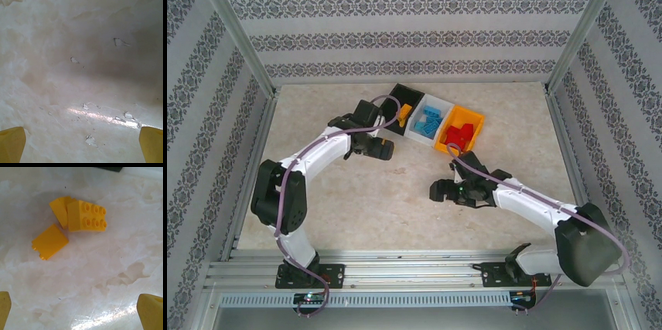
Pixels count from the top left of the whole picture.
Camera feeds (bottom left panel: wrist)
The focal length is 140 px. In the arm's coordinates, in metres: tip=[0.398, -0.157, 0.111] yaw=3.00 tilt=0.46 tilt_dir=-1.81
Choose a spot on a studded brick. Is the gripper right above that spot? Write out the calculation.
Studded brick: pixel (87, 216)
Spot straight below the gripper: (70, 275)
Offset right in the image ≈ 0.017 m
Offset up in the image ≈ 0.071 m
Image right, in the arm's axes = (cos(yaw), sin(yaw)) = (cos(3.00), sin(3.00)) = (-0.990, 0.141)
Image up, in the arm's axes = (-sin(yaw), cos(yaw)) = (-0.141, -0.990)
Move = offset right × image right + offset up × image up = 0.017 × (-0.990, 0.141) + 0.071 × (-0.141, -0.990) = (-0.027, -0.068) m
New position = tip + move = (0.398, -0.157) + (-0.027, -0.068) = (0.371, -0.225) m
Distance to move = √((-0.027)² + (-0.068)²) = 0.073 m
Lined up (within 0.02 m)? 0.073 ≥ 0.02, so no
